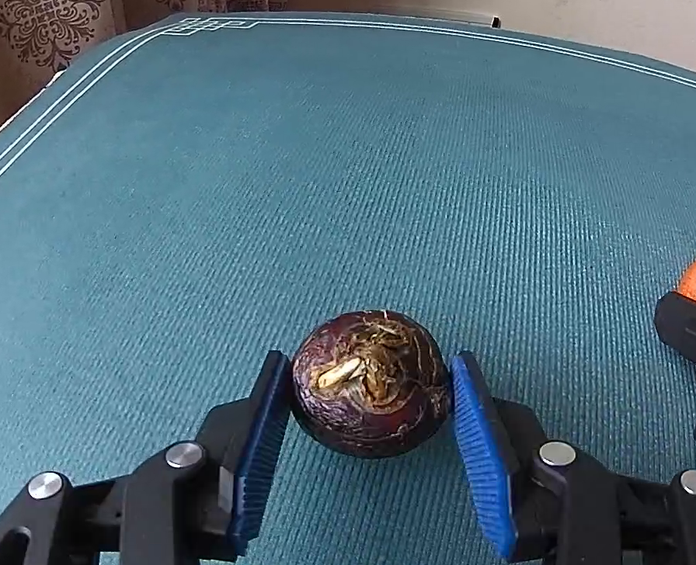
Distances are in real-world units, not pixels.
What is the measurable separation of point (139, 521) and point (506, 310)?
14.4 cm

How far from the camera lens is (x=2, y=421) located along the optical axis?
0.447 feet

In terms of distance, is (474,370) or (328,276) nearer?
(474,370)

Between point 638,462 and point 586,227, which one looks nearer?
point 638,462

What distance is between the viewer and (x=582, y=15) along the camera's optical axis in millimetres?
1063

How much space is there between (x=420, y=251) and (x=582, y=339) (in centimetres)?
7.3

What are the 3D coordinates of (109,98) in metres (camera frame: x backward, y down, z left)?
(-0.274, -0.119, 0.161)

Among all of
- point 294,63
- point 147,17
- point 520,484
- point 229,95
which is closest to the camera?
point 520,484

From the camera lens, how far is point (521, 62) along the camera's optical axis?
0.32m

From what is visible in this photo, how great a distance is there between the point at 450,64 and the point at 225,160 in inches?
7.22

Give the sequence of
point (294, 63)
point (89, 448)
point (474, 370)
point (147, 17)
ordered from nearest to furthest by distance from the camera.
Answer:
point (474, 370) < point (89, 448) < point (294, 63) < point (147, 17)

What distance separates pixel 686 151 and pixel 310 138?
240mm

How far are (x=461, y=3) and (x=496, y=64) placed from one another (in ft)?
3.37

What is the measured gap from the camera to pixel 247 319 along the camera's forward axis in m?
0.17

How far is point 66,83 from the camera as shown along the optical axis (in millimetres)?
292

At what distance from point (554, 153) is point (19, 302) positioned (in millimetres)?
274

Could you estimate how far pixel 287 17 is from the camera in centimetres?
39.5

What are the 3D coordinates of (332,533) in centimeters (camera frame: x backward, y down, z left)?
(-12.1, 7.1, 0.5)

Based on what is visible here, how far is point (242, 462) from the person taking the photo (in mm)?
81

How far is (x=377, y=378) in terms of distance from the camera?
0.356 feet

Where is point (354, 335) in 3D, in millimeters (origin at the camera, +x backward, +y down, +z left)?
(-115, 13, -2)

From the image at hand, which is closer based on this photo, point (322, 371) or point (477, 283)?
point (322, 371)

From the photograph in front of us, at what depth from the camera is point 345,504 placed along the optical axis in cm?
12.7
